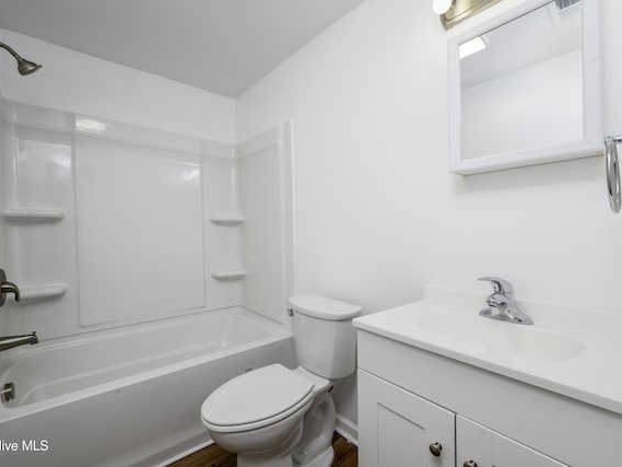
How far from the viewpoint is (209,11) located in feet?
4.92

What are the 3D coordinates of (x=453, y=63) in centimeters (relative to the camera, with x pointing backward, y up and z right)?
(-113, 66, 55)

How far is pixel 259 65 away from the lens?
203 cm

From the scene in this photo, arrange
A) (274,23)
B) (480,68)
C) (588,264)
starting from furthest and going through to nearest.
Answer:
1. (274,23)
2. (480,68)
3. (588,264)

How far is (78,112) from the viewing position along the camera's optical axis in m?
1.80

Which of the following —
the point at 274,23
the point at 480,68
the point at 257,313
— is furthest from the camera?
the point at 257,313

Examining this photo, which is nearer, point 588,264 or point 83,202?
point 588,264

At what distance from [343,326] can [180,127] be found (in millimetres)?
1975

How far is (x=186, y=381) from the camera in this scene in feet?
4.56

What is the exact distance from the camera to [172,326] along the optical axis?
6.94 feet

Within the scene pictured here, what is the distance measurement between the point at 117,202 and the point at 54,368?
1.09 m

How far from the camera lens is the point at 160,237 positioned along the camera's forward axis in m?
2.12

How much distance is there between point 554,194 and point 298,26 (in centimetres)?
154

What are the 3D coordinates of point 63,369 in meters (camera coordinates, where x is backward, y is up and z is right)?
(-1.69, -0.84, -1.53)

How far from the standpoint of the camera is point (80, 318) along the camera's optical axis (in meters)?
1.79

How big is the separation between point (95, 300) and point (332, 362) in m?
1.63

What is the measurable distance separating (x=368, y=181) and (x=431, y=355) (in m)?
0.92

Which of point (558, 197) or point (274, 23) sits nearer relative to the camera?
point (558, 197)

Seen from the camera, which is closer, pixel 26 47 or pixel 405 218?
pixel 405 218

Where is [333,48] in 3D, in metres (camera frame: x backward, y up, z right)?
(-1.65, 1.07, 0.13)

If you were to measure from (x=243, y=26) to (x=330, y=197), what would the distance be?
111cm

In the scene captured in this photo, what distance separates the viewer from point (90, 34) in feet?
5.37

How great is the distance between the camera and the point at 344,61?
5.25 feet
